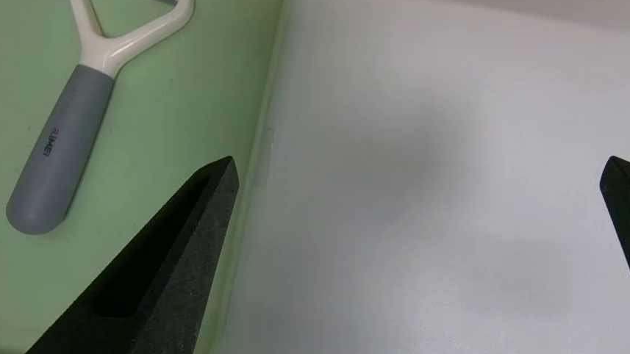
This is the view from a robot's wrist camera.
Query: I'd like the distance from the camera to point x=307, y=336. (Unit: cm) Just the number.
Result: 24.1
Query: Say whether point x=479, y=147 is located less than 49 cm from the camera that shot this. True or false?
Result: true
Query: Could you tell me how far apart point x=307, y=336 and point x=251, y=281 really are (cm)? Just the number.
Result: 4.0
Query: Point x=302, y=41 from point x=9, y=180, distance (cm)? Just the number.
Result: 16.7
